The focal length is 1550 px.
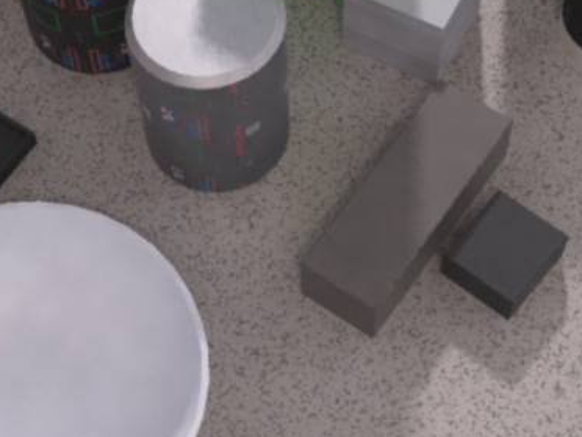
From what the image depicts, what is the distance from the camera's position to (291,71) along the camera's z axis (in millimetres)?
816

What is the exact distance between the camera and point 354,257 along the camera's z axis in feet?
2.39

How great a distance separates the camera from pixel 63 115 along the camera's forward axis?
807 mm

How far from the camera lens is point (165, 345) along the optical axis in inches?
28.61

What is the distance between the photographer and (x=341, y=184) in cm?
78.6

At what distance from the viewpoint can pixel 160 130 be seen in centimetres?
74.1

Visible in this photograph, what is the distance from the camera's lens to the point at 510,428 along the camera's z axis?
2.389ft

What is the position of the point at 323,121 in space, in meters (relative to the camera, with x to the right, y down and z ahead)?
(0.016, -0.050, 0.802)

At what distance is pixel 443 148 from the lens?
2.468 feet

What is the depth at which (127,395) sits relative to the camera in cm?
73.2
